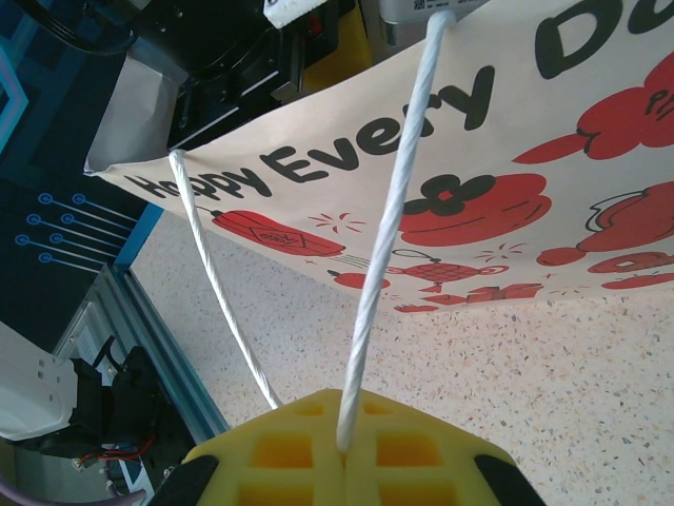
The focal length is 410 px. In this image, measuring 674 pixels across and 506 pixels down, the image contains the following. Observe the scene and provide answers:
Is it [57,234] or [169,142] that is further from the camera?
[57,234]

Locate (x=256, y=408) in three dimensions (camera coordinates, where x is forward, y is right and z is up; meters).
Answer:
(0.418, -0.083, -0.154)

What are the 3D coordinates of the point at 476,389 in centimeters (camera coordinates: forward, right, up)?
(30.4, 10.2, -9.8)

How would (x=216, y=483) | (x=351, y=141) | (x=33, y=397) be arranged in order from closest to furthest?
(x=216, y=483)
(x=351, y=141)
(x=33, y=397)

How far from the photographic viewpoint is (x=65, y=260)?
66.5cm

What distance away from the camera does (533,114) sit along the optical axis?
0.311 ft

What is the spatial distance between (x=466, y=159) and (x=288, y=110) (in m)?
0.05

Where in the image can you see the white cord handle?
(384,264)

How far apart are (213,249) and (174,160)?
1.453 feet

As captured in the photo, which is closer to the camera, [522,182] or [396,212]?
[396,212]

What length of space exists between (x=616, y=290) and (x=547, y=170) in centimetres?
18.9

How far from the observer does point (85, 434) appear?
1.352 feet

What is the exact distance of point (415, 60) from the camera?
0.08 m

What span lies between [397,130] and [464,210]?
0.05 meters

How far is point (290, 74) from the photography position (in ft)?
0.43

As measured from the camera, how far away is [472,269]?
0.21 meters

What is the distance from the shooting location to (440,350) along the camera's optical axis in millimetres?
328

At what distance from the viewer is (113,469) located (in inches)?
20.41
